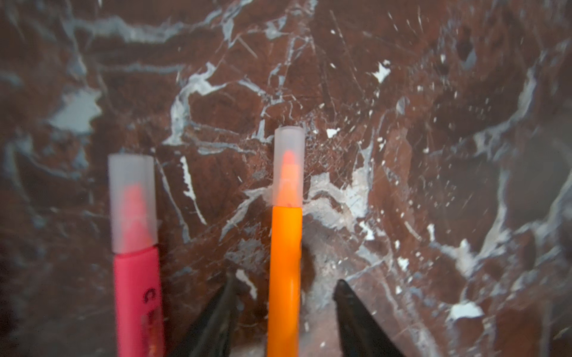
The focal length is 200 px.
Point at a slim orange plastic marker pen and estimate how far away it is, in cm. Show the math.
Location: (289, 135)
Edge pixels: (271, 241), (300, 242)
Size in the image = √((300 − 271)² + (242 − 241)²) = 29 px
Actual size ≈ 1.4 cm
Depth = focal length × actual size ÷ size in the image = 200 × 1.4 ÷ 29 = 9.7 cm
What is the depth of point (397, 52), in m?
0.127
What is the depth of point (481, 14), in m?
0.147
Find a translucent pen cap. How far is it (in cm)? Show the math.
Location: (132, 172)
Edge pixels: (130, 154), (135, 251)
Size in the image = √((135 − 130)² + (251 − 154)²) = 97 px
Actual size ≈ 3.7 cm
Depth = focal length × actual size ÷ size in the image = 200 × 3.7 ÷ 97 = 7.6 cm
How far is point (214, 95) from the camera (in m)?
0.099
